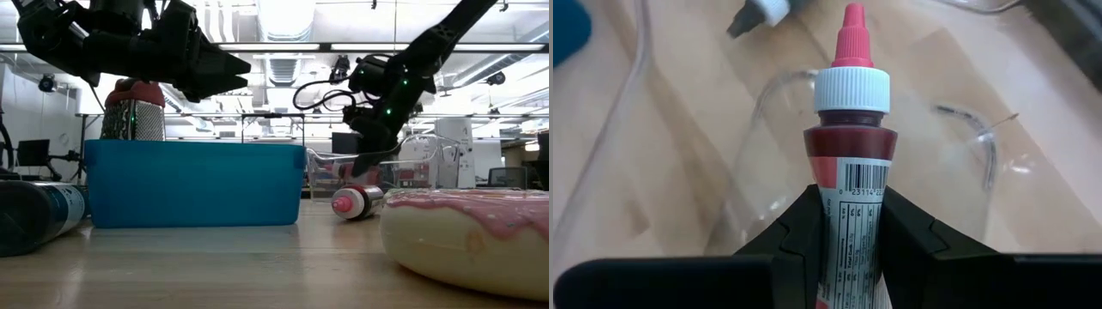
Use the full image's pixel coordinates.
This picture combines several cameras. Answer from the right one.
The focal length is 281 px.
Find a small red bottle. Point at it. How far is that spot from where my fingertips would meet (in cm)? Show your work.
Where the fingertips would meet: pixel (854, 201), depth ≈ 10.9 cm
Small red bottle: pixel (851, 129), depth ≈ 8.3 cm
Forward = object depth - fingertip depth = 8.3 - 10.9 = -2.6 cm
Right of the fingertips ≈ -0.3 cm
Down from the fingertips ≈ -2.6 cm
Straight-line distance = √(forward² + right² + down²) = √((-2.6)² + (-0.3)² + (-2.6)²) = 3.7 cm
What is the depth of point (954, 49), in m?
0.178
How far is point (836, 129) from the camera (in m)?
0.084
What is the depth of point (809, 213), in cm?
7.8
